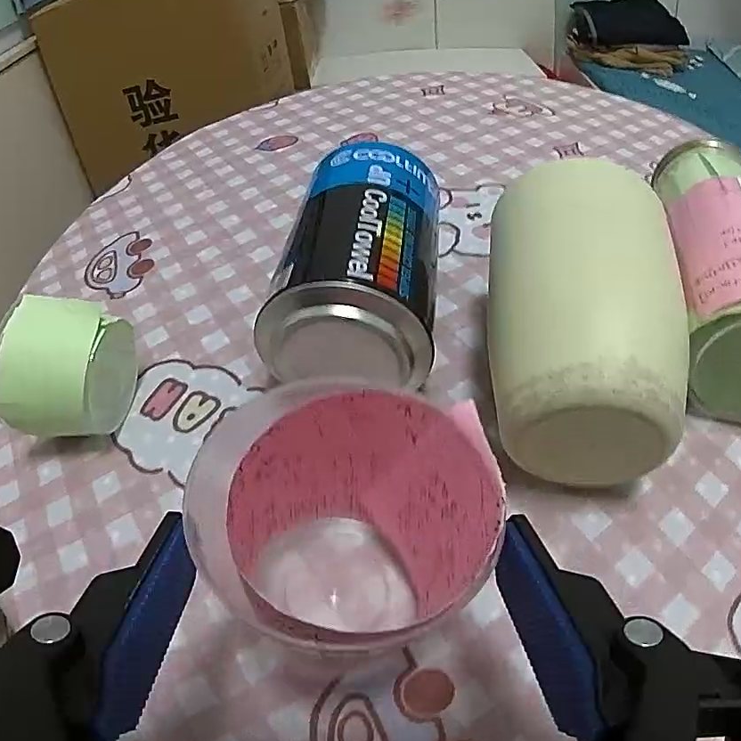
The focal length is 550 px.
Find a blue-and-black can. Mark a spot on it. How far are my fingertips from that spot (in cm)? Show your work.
Where the fingertips would meet: at (345, 534), depth: about 12.9 cm
Blue-and-black can: at (347, 308), depth: about 17.6 cm
Forward = object depth - fingertip depth = 17.6 - 12.9 = 4.7 cm
Right of the fingertips: about 0.1 cm
Down from the fingertips: about -6.0 cm
Distance = sqrt(forward^2 + right^2 + down^2) = sqrt(4.7^2 + 0.1^2 + (-6.0)^2) = 7.6 cm
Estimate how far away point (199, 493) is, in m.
0.123
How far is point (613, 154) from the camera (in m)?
0.335
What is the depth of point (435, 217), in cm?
22.8
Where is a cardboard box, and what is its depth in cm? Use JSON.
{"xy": [164, 51], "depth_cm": 86.2}
